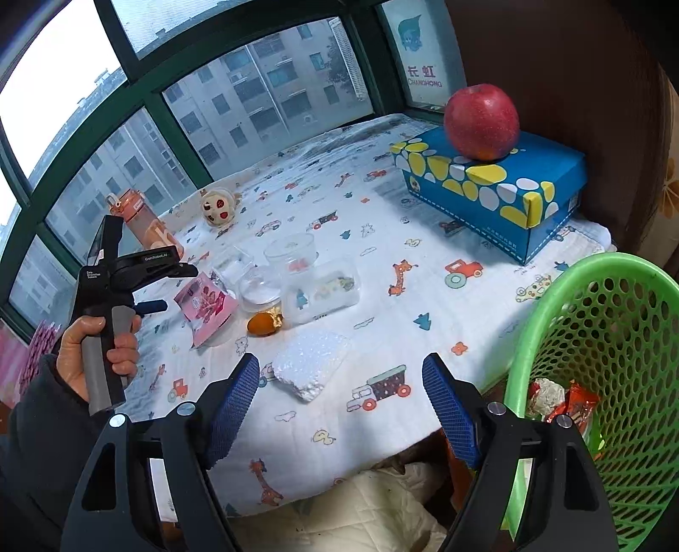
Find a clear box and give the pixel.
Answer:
[323, 293]

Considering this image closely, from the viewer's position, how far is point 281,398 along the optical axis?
9.16 inches

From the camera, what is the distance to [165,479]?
0.198 meters

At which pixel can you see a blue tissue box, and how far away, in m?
[492,191], 0.199 m

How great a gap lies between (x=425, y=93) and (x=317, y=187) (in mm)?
734

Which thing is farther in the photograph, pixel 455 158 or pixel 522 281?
pixel 455 158

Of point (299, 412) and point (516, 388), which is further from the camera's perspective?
point (299, 412)

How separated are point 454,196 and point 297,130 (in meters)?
0.615

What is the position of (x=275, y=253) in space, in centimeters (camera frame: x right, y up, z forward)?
(-9.8, 5.6, 39.4)

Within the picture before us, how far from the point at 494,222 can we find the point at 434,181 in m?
0.087

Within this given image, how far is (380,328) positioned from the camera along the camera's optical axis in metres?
0.246

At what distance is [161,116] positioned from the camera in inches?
18.55

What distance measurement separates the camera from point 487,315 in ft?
0.682

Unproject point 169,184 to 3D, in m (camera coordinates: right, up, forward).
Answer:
(-0.516, 0.317, 0.626)

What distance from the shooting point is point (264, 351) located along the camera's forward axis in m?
0.281

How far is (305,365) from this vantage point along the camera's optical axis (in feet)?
0.696

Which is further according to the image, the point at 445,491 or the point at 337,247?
the point at 445,491

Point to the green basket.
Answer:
(615, 340)

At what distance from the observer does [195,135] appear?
0.565 meters

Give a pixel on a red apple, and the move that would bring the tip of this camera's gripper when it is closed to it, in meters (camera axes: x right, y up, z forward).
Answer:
[482,121], offset (0.133, 0.193, 0.051)

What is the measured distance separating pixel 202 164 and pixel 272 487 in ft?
2.560
